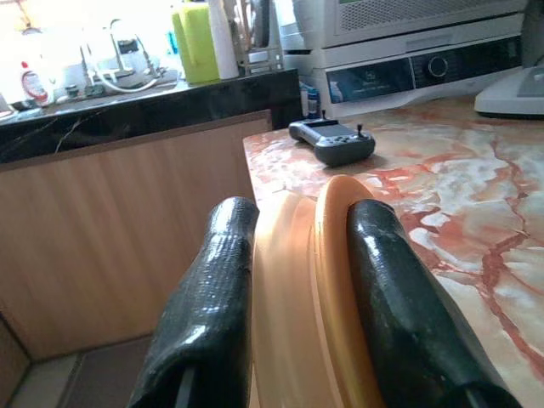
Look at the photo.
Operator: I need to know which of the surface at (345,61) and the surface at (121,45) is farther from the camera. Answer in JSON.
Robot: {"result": "surface at (121,45)"}
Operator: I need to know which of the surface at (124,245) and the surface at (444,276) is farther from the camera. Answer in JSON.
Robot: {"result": "surface at (124,245)"}
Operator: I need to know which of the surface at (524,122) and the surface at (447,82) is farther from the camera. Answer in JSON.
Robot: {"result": "surface at (447,82)"}
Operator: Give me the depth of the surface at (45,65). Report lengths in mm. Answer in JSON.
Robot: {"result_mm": 1203}
